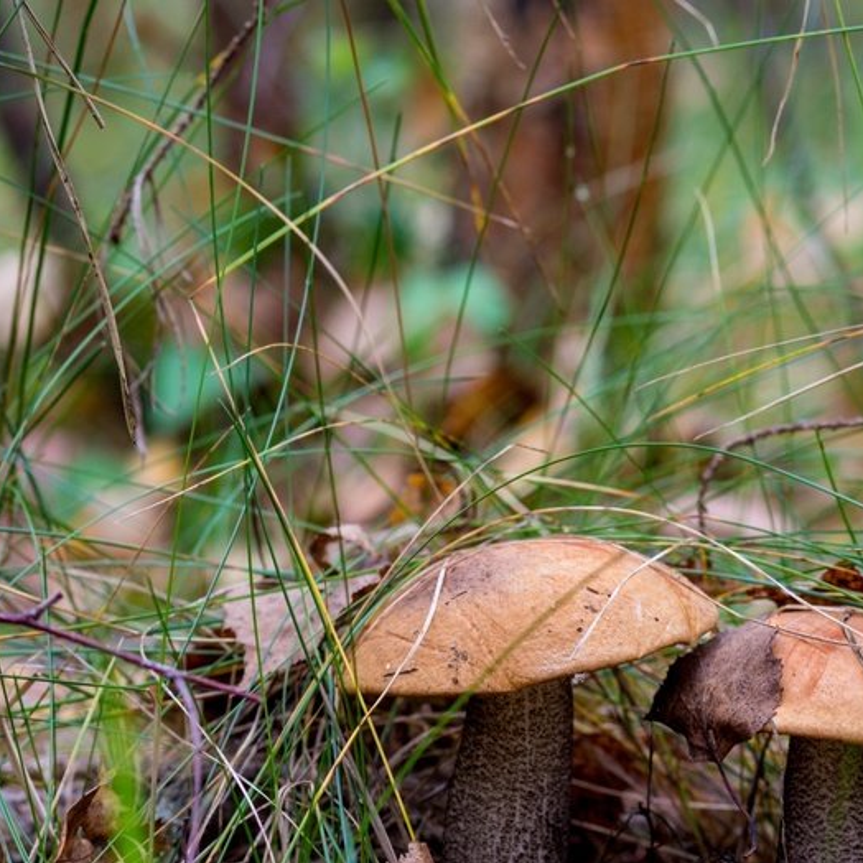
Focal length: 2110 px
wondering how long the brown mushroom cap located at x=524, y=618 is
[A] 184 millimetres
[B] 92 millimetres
[B]
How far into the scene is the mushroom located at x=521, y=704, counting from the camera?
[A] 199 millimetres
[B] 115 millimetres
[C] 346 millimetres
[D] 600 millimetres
[D]
